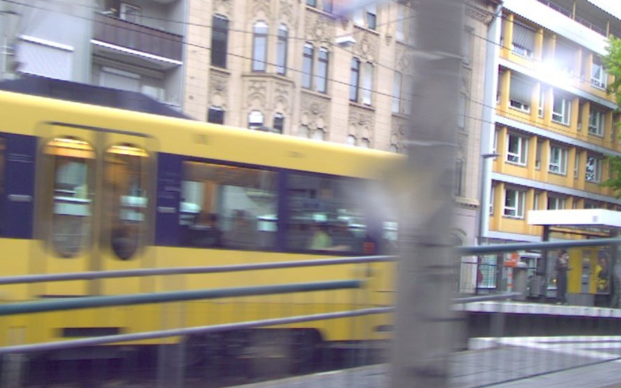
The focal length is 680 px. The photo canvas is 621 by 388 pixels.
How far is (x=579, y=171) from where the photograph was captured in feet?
165

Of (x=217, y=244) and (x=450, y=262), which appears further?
(x=217, y=244)

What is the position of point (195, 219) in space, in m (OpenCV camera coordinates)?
(-1.64, 0.35, 9.56)

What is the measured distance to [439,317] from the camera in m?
3.33

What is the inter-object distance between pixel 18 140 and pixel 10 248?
1.26 metres

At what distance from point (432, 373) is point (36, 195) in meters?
6.28

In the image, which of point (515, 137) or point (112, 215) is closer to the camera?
point (112, 215)

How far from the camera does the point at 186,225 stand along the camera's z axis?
920cm

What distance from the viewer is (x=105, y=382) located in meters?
8.87

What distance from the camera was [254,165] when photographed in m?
9.89

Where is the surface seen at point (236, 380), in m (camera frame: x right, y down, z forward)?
(-1.09, 2.65, 9.76)

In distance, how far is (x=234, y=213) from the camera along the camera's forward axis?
11.4 metres

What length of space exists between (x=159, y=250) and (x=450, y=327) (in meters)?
6.17

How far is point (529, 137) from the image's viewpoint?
45.7 meters

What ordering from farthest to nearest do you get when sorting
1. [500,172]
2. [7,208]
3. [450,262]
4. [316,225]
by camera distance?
[500,172]
[316,225]
[7,208]
[450,262]

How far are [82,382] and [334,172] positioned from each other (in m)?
4.79

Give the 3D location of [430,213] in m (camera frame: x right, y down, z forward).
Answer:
(0.58, 0.10, 3.37)

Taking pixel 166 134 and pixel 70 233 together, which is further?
pixel 166 134

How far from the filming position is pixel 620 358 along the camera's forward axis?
5.61 m

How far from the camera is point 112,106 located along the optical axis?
9156 millimetres

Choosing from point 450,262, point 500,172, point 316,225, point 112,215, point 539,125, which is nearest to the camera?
point 450,262

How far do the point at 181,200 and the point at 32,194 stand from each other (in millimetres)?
1985

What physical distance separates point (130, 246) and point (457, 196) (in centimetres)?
830
